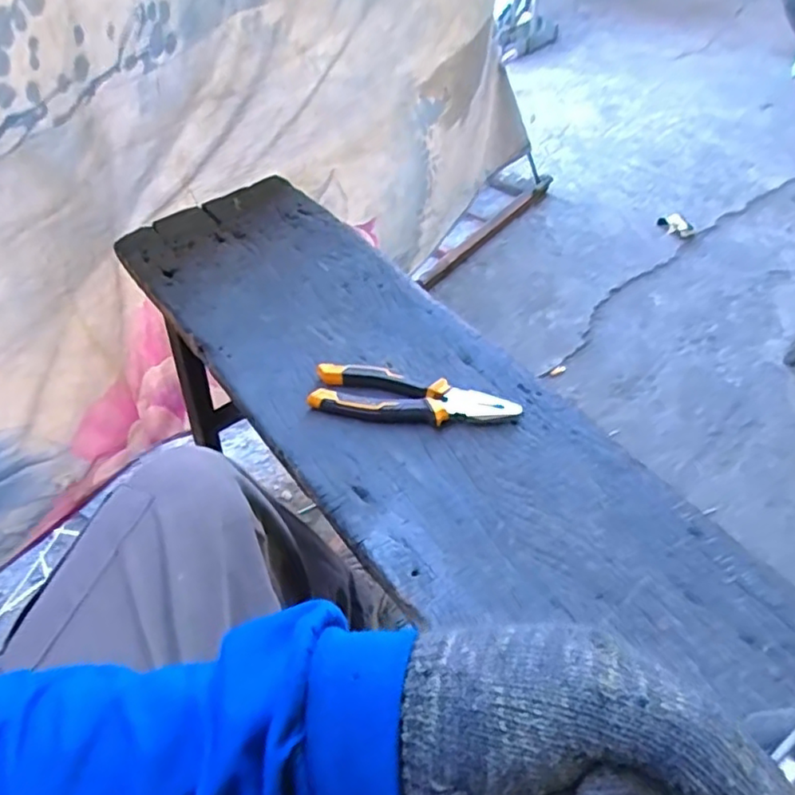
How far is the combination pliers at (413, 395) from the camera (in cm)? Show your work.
Edges: (318, 376), (523, 410)
Physical size across the view: about 19.9 cm
Size in the image = sqrt((523 - 318)^2 + (410 - 376)^2) = 208 px
Focal length: about 620 px
Distance from the camera = focal length * physical size / size in the image = 620 * 19.9 / 208 = 59.3 cm
